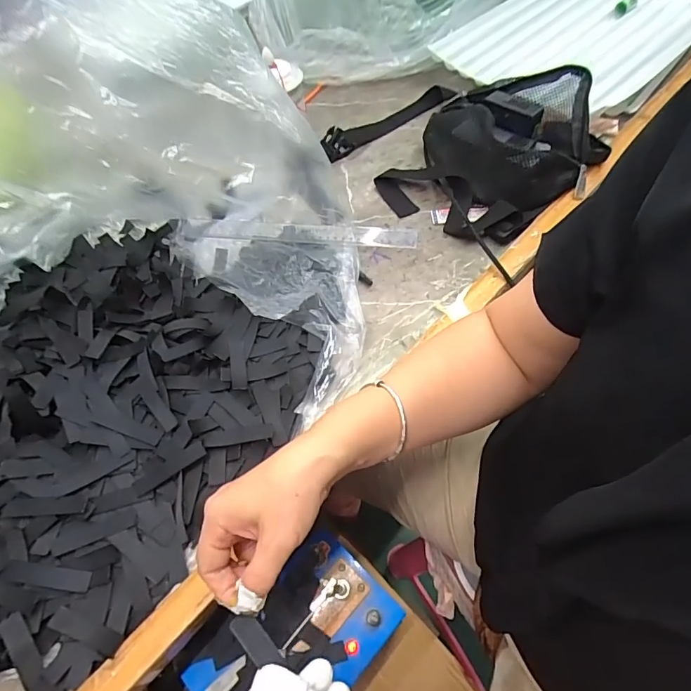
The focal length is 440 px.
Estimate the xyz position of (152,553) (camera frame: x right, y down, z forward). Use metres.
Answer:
(-0.166, 0.179, 0.379)

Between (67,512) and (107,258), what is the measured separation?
320mm

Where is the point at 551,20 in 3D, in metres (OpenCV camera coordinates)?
(0.376, -0.593, 0.806)

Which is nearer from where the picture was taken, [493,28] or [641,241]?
[641,241]

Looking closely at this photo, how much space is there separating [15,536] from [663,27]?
1.24 metres

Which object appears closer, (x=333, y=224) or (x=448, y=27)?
(x=333, y=224)

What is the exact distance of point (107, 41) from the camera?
16.64 inches

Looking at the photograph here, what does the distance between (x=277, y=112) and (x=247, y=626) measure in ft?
1.66

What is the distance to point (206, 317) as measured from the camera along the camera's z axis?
507 millimetres

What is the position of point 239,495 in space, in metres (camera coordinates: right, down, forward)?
(-0.071, 0.100, 0.295)

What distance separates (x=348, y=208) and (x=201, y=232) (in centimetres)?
19.8

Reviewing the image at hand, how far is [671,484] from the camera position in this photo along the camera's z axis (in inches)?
7.61

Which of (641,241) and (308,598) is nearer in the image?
(641,241)

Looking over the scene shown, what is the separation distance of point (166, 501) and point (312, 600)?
163 mm

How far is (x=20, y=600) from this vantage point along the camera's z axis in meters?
0.36

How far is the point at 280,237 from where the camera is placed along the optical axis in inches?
22.63

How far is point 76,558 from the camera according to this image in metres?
0.38

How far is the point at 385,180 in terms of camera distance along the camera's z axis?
2.043ft

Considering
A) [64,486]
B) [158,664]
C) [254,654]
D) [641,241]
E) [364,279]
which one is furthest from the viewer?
[364,279]

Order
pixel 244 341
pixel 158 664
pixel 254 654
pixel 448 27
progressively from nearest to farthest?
1. pixel 254 654
2. pixel 158 664
3. pixel 244 341
4. pixel 448 27

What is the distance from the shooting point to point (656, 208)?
0.678 ft

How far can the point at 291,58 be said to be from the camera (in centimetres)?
75.9

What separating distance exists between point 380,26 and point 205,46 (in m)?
0.41
